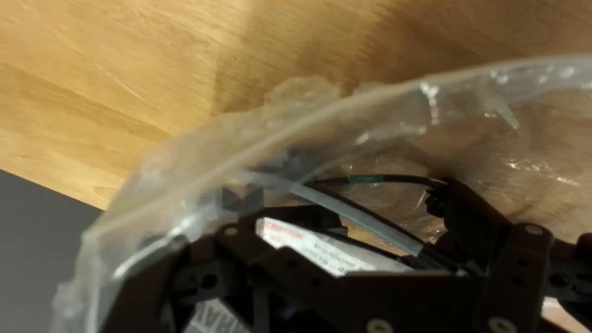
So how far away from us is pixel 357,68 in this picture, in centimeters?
Roughly 14.6 centimeters.
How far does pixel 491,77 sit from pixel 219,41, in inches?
Roughly 4.5 inches.
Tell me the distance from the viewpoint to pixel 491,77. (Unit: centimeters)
Roughly 13.2 centimeters.
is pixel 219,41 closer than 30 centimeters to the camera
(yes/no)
Yes.
